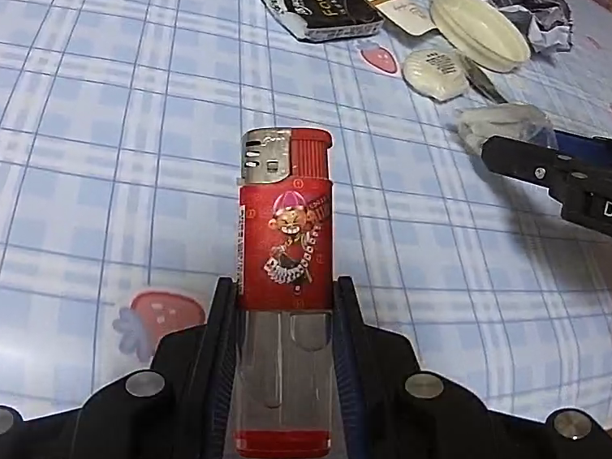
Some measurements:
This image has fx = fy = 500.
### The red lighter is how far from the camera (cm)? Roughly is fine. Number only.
12

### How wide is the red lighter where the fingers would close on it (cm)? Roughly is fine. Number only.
2

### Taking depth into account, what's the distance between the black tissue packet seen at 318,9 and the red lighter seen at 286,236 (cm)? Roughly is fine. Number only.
20

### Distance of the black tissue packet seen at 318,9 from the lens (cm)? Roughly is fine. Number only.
28

